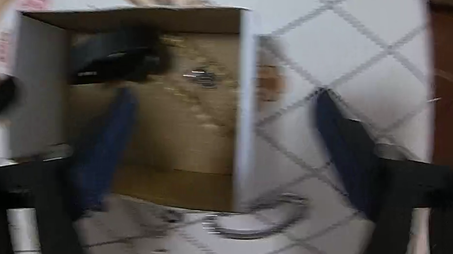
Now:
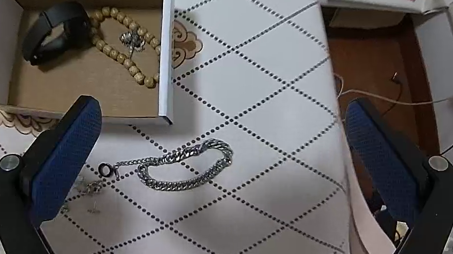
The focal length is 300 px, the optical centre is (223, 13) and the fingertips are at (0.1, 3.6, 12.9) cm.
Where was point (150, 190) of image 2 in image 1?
[218, 237]
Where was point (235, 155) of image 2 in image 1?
[312, 208]
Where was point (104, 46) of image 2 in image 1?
[170, 85]
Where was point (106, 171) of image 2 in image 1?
[172, 217]
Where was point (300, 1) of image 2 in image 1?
[407, 24]
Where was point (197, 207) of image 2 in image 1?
out of view
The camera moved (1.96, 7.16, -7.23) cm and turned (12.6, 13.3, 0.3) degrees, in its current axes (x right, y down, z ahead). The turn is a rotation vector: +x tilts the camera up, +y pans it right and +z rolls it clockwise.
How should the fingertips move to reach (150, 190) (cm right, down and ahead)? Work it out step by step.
Same point in image 1: (218, 237)
Lens distortion: too large to triangulate
Estimated depth ≈ 21.8 cm
Right of the camera ≈ -6.2 cm
Down from the camera ≈ 15.2 cm
Offset = (right, down, depth) - fingertips = (-6.2, 15.2, 21.8) - (0.1, 3.6, 12.9) = (-6.3, 11.6, 8.9) cm
If I closed now, would that point be between the fingertips? no
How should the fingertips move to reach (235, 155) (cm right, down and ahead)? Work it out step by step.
Same point in image 1: (312, 208)
Lens distortion: too large to triangulate
Estimated depth ≈ 23.9 cm
Right of the camera ≈ 1.1 cm
Down from the camera ≈ 12.3 cm
Offset = (right, down, depth) - fingertips = (1.1, 12.3, 23.9) - (0.1, 3.6, 12.9) = (1.0, 8.7, 11.0) cm
If I closed now, would that point be between the fingertips? no
